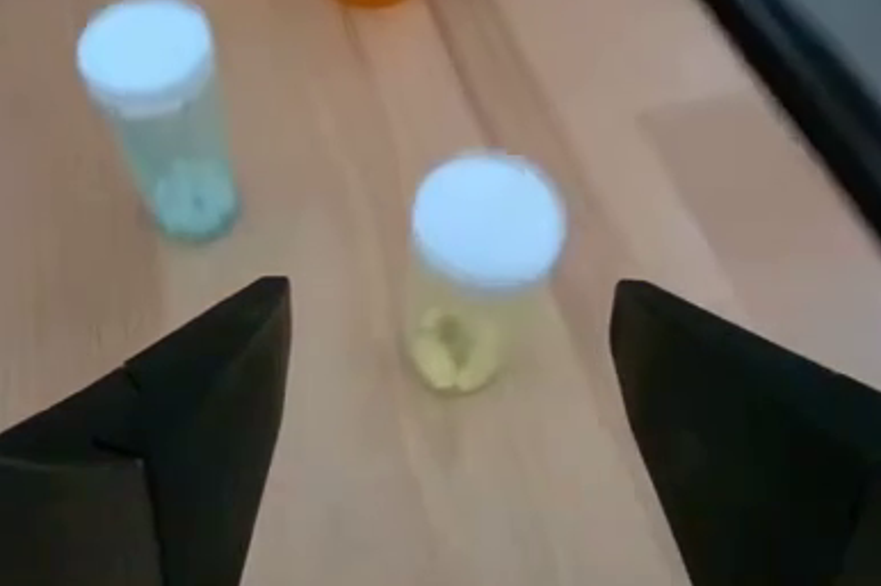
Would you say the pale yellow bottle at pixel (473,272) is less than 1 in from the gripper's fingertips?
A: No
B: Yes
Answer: B
